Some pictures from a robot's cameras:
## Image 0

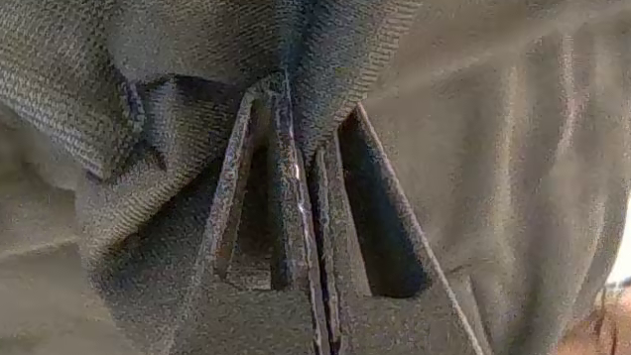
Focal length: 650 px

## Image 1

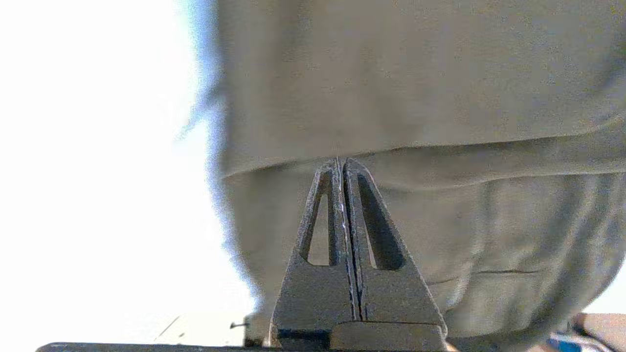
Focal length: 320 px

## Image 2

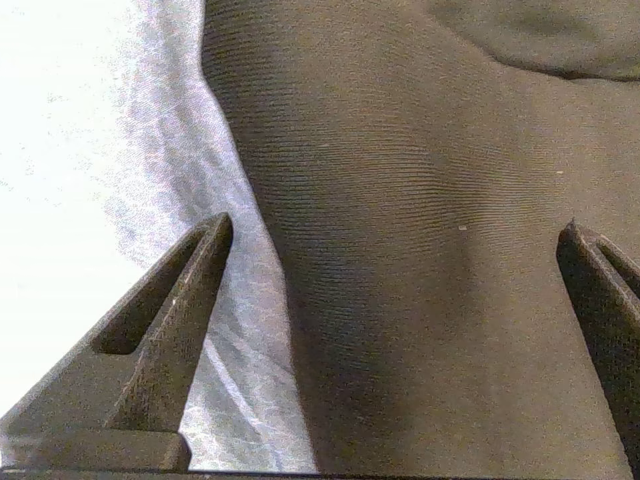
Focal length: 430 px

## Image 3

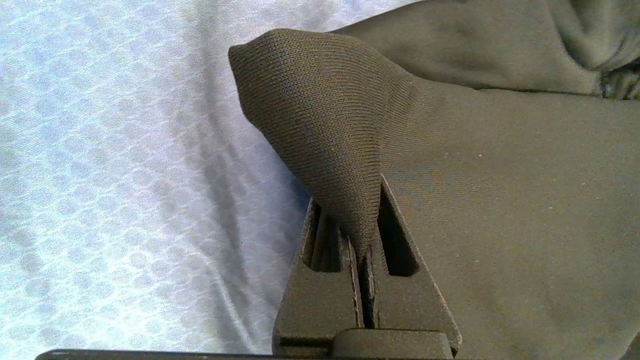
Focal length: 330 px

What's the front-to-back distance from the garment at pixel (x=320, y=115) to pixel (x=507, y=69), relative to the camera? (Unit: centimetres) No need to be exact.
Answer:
10
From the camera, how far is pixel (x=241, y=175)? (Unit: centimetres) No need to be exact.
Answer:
15
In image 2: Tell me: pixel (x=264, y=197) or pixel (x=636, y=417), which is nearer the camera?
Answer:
pixel (x=636, y=417)
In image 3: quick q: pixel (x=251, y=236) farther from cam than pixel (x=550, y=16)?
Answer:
nope
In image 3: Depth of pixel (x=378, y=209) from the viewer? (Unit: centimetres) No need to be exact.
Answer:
10
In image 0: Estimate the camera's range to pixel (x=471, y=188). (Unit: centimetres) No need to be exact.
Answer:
38
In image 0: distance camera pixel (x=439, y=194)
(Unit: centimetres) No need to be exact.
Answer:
38
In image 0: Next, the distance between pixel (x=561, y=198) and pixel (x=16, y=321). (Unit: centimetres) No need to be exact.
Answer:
32
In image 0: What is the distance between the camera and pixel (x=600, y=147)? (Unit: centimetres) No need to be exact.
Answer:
42
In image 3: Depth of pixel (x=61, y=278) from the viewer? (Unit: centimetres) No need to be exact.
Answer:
13
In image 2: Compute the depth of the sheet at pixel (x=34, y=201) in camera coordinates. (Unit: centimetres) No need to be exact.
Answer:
14
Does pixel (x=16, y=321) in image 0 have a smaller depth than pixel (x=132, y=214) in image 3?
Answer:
nope
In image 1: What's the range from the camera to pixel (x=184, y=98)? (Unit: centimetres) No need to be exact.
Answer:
22
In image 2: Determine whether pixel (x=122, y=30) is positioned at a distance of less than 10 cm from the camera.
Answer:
nope
